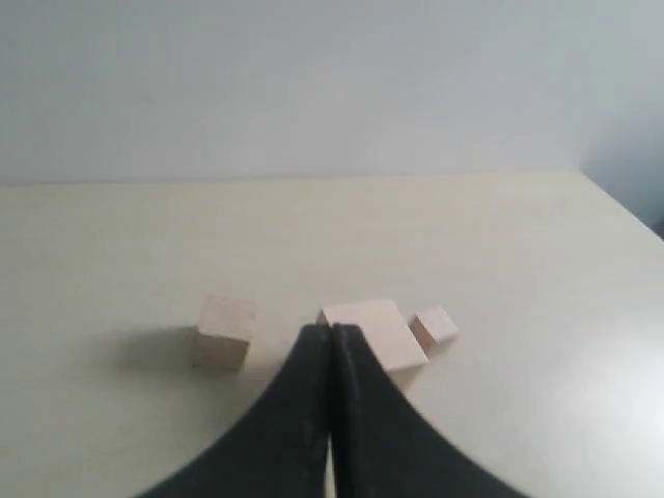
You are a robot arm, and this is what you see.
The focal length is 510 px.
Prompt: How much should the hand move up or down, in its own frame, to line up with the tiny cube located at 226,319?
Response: 17.9 centimetres down.

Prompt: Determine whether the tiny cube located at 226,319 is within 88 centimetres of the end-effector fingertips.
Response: Yep.

